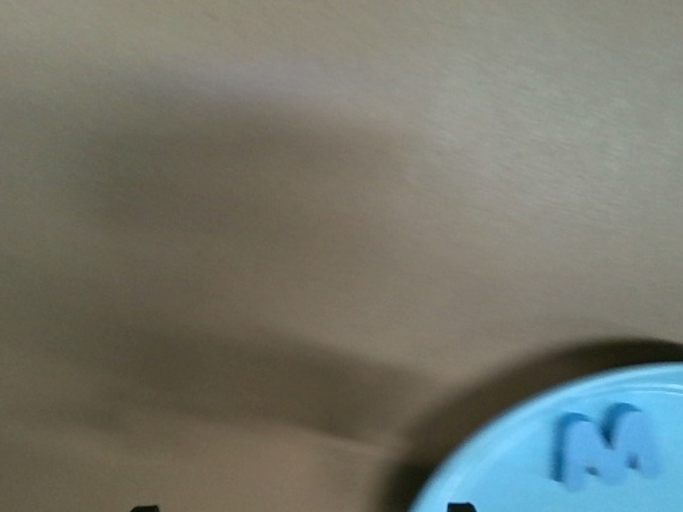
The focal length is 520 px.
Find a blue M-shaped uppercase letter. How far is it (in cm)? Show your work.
Location: (592, 450)
Opposite edges: (560, 456), (653, 437)
Apparent span = √((653 - 560)² + (456 - 437)²) = 95 px
True span ≈ 3.5 cm
Distance from the camera = focal length × true span / apparent span = 520 × 3.5 / 95 = 19.2 cm
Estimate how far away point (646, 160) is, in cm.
17.3
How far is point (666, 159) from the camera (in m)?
0.173
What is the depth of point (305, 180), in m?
0.180
